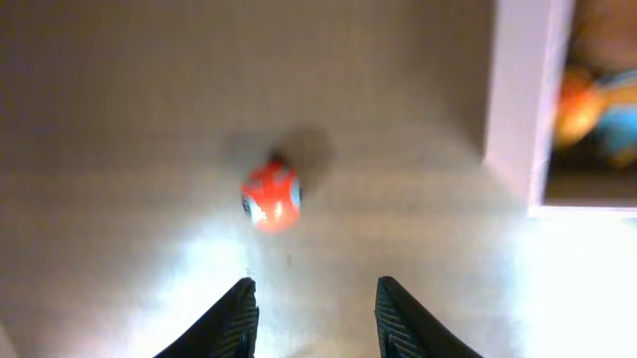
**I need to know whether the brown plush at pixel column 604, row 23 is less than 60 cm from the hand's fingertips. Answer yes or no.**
Yes

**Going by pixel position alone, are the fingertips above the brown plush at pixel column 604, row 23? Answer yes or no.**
No

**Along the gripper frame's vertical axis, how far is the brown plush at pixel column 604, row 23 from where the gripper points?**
Up 7.2 cm

